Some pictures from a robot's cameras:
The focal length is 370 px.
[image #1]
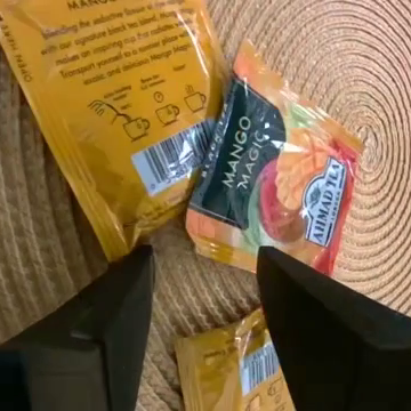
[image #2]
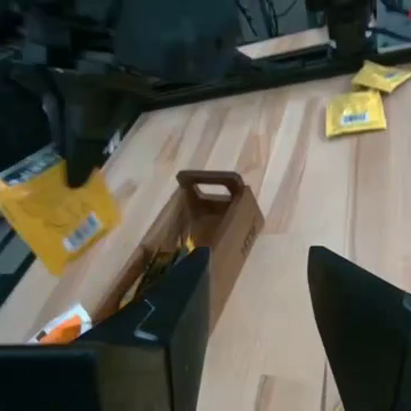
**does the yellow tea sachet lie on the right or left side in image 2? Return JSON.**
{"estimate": "right"}

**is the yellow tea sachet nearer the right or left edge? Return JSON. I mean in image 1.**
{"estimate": "left"}

